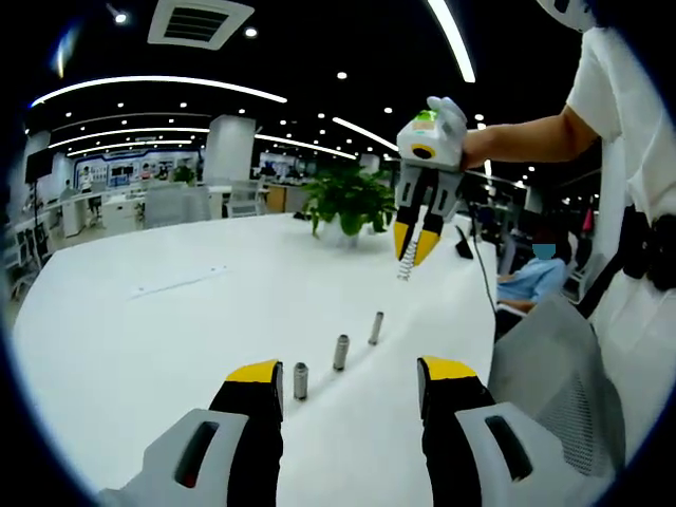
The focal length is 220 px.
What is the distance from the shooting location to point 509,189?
14.170 ft

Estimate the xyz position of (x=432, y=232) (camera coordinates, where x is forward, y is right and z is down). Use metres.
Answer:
(0.256, 0.104, -0.030)

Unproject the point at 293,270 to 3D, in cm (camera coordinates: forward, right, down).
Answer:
(56.5, -13.7, 3.3)

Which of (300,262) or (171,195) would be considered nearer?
(300,262)

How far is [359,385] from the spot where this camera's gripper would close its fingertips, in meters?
0.179

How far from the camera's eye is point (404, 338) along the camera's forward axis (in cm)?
36.3

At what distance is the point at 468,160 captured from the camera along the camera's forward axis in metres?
0.251

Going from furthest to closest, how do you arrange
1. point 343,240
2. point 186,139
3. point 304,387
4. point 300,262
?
point 186,139 > point 343,240 > point 300,262 > point 304,387

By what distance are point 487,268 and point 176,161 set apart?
6697 mm

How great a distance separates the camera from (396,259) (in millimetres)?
771

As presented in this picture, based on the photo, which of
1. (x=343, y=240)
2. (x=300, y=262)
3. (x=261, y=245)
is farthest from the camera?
(x=343, y=240)

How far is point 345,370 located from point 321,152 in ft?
19.855

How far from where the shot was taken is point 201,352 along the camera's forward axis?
0.250m

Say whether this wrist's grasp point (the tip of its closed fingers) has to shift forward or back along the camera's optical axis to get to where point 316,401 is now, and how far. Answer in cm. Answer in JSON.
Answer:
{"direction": "forward", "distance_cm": 10.8}

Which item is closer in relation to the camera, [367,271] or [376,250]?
[367,271]

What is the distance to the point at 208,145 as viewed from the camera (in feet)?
14.224

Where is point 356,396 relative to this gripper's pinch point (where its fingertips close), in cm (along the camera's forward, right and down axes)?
(12.3, 0.9, 11.3)

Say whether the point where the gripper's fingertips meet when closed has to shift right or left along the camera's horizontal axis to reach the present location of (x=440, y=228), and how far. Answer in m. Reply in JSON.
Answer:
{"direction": "right", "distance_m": 0.112}

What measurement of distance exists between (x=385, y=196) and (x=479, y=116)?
388.9cm

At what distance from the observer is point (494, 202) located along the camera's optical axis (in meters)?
4.344

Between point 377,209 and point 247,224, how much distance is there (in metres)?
0.608

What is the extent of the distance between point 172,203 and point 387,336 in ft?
4.622

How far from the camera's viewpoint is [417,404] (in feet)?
0.756

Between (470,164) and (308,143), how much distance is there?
6062mm

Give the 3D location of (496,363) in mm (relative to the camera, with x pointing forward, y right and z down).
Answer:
(311, 279, 196)

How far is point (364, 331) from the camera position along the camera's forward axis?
14.69 inches

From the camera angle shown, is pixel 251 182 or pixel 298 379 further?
pixel 251 182
